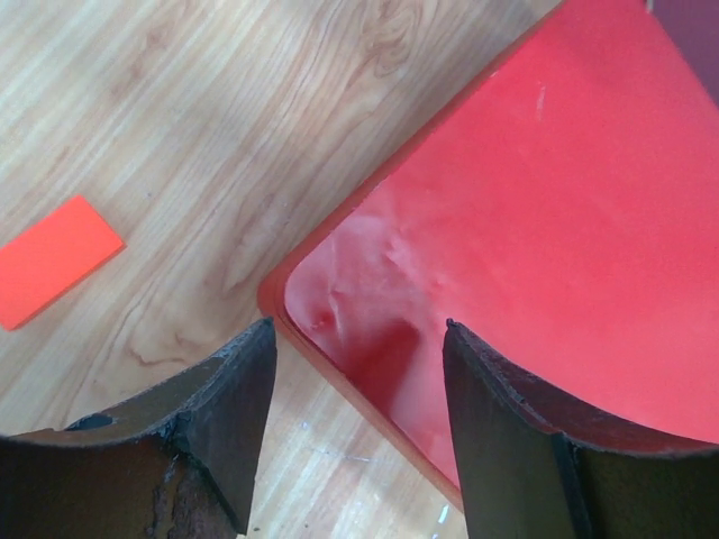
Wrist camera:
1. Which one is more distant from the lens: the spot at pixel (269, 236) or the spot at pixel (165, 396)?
the spot at pixel (269, 236)
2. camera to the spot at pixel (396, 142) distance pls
236 millimeters
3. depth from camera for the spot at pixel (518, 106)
180 millimeters
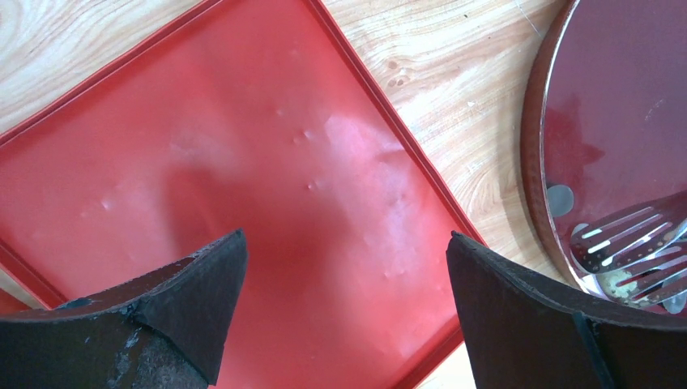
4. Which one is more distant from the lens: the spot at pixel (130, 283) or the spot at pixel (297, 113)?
the spot at pixel (297, 113)
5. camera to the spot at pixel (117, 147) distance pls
175 millimeters
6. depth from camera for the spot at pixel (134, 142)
177 millimeters
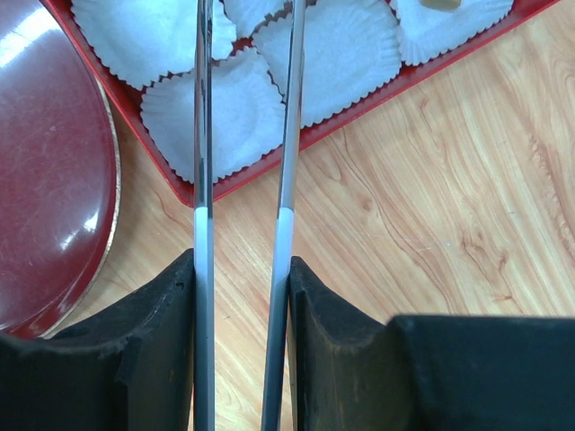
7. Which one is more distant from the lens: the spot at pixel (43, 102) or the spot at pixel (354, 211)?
the spot at pixel (354, 211)
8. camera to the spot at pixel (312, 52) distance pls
247 millimeters
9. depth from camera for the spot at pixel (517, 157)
315 millimeters
